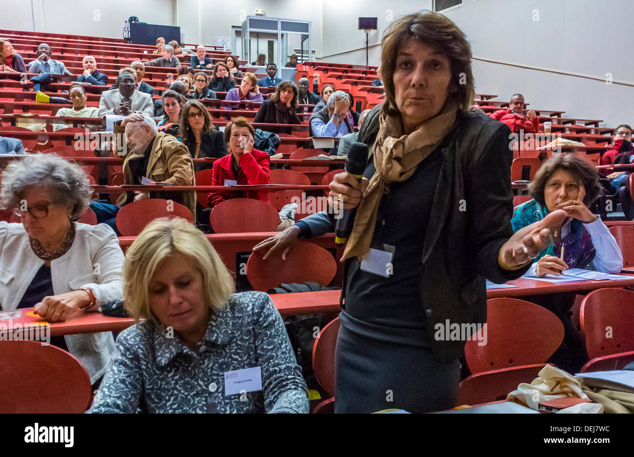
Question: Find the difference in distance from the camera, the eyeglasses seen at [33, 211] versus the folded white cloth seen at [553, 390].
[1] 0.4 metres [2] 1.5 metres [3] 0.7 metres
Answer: [3]

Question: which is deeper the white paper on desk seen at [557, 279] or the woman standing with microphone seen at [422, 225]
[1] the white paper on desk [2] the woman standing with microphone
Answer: [1]

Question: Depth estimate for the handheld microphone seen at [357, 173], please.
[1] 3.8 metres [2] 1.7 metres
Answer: [2]

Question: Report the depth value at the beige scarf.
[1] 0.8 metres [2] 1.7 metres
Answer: [2]

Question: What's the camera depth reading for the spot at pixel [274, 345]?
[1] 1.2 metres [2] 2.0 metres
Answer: [2]

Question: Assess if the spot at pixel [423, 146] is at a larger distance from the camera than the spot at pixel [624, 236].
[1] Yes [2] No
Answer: [2]

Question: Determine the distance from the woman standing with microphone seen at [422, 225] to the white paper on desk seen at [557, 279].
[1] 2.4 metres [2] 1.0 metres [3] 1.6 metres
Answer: [3]

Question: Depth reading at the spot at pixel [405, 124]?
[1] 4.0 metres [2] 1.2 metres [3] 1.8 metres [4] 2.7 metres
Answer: [3]

